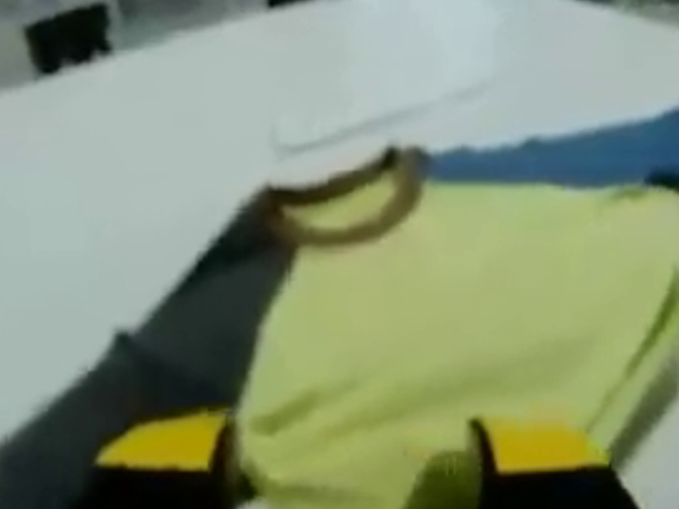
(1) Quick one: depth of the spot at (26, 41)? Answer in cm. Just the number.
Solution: 175.0
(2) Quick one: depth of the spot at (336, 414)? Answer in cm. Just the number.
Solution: 24.1
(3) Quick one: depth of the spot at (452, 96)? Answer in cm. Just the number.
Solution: 55.4
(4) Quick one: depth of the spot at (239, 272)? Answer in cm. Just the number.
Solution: 33.7
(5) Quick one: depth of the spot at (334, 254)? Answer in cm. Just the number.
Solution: 35.2
